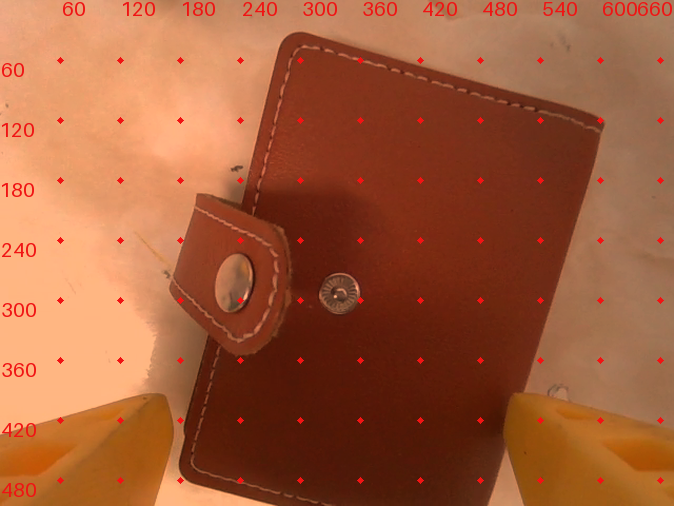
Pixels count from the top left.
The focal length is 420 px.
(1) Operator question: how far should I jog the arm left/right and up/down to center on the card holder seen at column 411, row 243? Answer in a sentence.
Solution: Lining up the fingers on the card holder seen at column 411, row 243 means moving them 1.6 centimetres to the right and 3.6 centimetres up.
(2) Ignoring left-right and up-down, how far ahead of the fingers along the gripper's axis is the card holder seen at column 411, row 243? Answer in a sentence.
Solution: Along where the gripper points, the separation between its tips and the card holder seen at column 411, row 243 is 1.5 centimetres.
